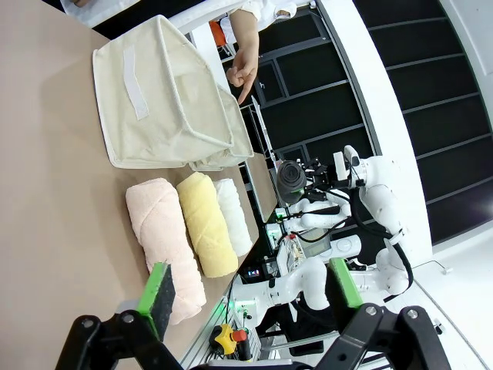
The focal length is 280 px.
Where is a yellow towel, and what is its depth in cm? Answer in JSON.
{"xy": [204, 219], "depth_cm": 56.1}
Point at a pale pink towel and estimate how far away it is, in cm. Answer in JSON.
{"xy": [152, 203], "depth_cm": 37.4}
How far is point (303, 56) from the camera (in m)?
3.884
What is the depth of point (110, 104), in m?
0.385
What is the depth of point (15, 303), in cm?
17.6
